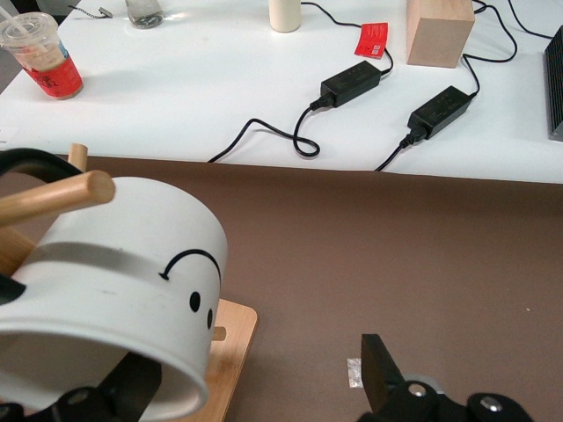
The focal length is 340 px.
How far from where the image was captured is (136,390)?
126 millimetres

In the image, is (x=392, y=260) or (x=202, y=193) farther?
(x=202, y=193)

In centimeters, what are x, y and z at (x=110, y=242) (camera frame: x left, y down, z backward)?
(7.0, 1.1, -13.6)

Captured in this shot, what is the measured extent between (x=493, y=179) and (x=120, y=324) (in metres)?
0.546

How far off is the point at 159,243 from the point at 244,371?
279 mm

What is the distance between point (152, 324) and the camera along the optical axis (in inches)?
4.85

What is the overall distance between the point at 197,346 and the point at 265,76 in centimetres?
61.5

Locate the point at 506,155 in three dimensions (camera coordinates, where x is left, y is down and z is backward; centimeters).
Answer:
(-35.7, -9.6, -54.3)

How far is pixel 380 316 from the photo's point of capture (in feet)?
1.313

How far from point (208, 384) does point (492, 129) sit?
0.583 meters

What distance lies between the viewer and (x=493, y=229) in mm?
457

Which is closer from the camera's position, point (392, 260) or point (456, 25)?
point (392, 260)

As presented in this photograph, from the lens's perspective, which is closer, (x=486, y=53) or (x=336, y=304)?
(x=336, y=304)

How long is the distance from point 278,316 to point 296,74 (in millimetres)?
471

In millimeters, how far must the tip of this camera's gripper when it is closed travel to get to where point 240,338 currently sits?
236

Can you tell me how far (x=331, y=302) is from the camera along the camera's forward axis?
41.1 centimetres

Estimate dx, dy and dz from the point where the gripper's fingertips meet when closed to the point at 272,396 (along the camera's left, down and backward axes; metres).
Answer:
(0.002, 0.131, -0.195)

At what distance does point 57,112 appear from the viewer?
62.1 centimetres

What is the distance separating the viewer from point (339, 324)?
1.301 feet

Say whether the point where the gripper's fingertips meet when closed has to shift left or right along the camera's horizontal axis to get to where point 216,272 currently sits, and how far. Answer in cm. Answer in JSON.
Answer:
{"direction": "left", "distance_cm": 2.3}

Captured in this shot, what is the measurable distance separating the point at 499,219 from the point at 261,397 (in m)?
0.385

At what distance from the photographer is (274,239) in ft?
1.507

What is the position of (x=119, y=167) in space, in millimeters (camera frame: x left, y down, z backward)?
(262, -75, -537)

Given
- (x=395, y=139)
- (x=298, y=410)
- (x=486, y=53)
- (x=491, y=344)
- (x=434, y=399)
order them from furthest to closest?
(x=486, y=53) > (x=395, y=139) > (x=491, y=344) > (x=298, y=410) > (x=434, y=399)

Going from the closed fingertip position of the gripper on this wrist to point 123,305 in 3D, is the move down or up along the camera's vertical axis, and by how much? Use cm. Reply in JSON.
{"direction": "up", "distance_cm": 3.0}

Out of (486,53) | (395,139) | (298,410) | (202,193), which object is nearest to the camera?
(298,410)

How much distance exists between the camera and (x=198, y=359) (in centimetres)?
13.7
